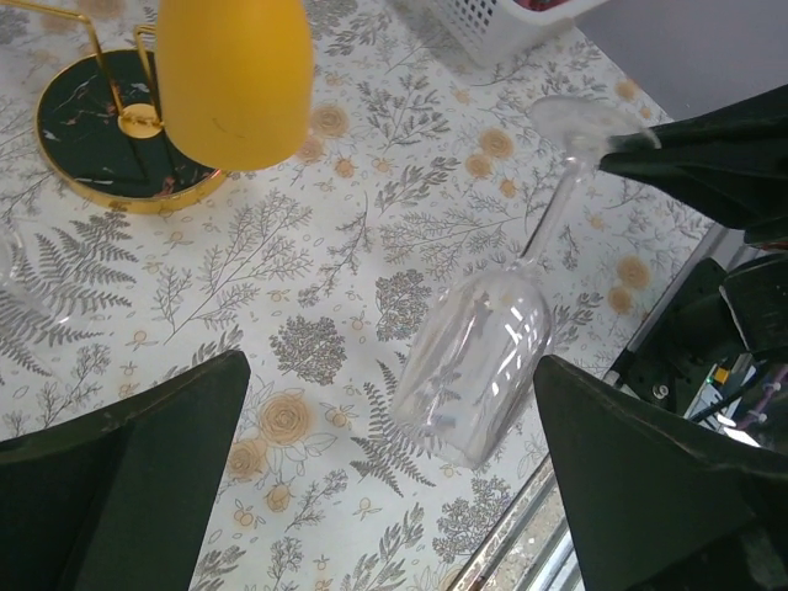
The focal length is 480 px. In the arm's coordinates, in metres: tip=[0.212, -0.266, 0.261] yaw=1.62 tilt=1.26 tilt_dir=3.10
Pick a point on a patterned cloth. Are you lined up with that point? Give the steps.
Patterned cloth: pixel (310, 265)
Spot straight below the gripper: (303, 438)
Gap right in the picture: about -0.003 m
Gap up in the picture: about 0.146 m
Picture right, in the arm's axes = (cos(yaw), sin(yaw)) = (cos(1.62), sin(1.62)) = (-0.049, 0.999)
Picture up, in the arm's axes = (-sin(yaw), cos(yaw)) = (-0.999, -0.049)
Move = gap right * picture right + gap up * picture up = -0.003 * (-0.049, 0.999) + 0.146 * (-0.999, -0.049) = (-0.146, -0.010) m
Goal = tip + move = (0.212, -0.266) + (-0.146, -0.010) = (0.066, -0.276) m
Distance to move = sqrt((-0.146)^2 + (-0.010)^2) = 0.146 m
Lined up (within 0.02 m)? 0.146 >= 0.02, so no
